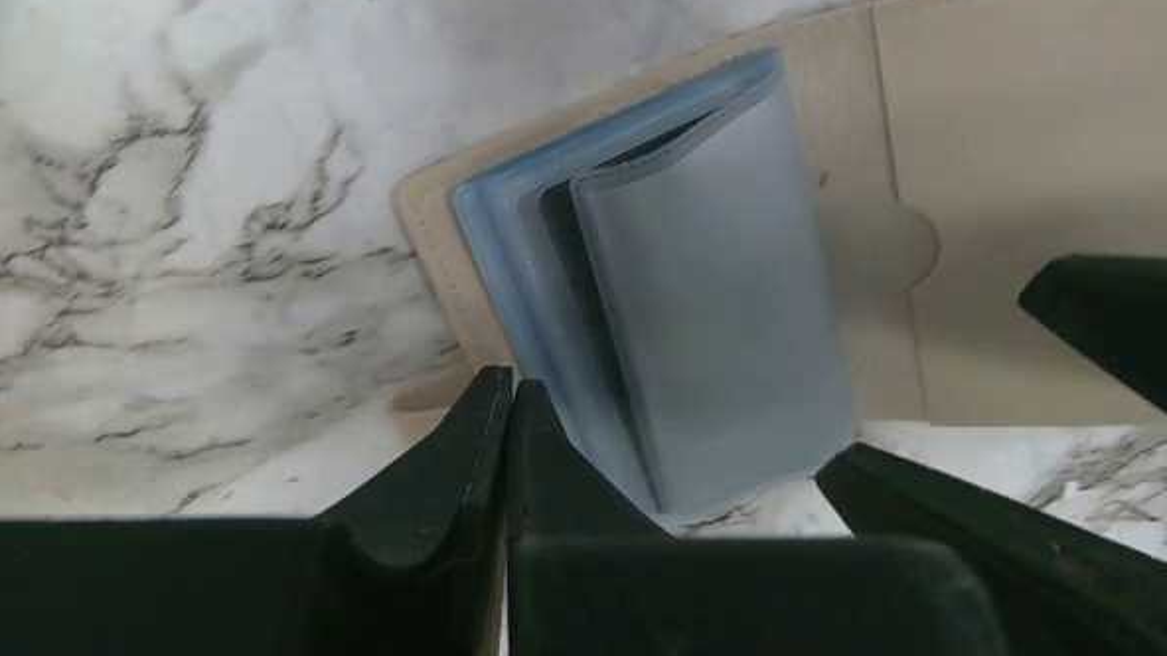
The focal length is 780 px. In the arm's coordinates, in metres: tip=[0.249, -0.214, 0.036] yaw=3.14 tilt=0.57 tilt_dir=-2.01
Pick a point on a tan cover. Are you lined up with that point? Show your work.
Tan cover: pixel (1015, 83)
Spot straight below the gripper: (484, 352)
Gap right in the image ≈ 0.106 m
Gap up in the image ≈ 0.056 m
Image right, in the arm's axes = (cos(yaw), sin(yaw)) = (cos(3.14), sin(3.14)) = (-1.000, 0.002)
Image up, in the arm's axes = (-sin(yaw), cos(yaw)) = (-0.002, -1.000)
Move = gap right × image right + gap up × image up = 0.106 × (-1.000, 0.002) + 0.056 × (-0.002, -1.000) = (-0.106, -0.056) m
Target = tip + move = (0.249, -0.214) + (-0.106, -0.056) = (0.143, -0.270) m
Distance to move = √((-0.106)² + (-0.056)²) = 0.120 m
Lined up (within 0.02 m)? 0.120 ≥ 0.02, so no
